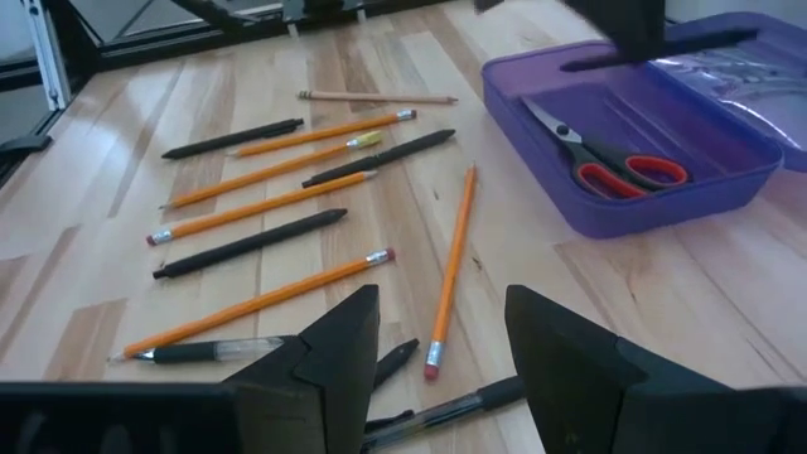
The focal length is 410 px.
Q: With respect to the black grip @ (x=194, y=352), does a rightward slide of the gripper in the camera image move it toward it or away from it?
A: away from it
Q: After a horizontal flip of this photo, the black grip would be on which side of the gripper: left or right?
A: right
